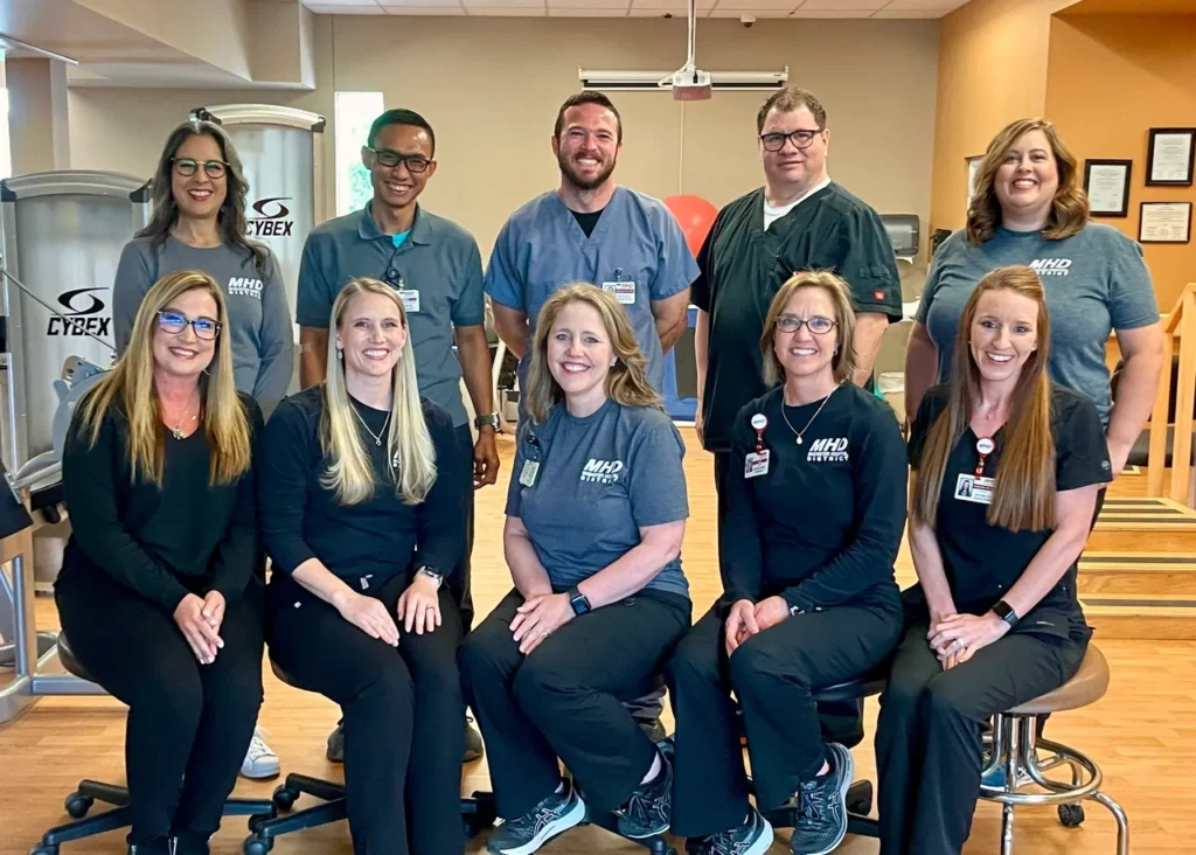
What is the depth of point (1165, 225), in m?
6.617
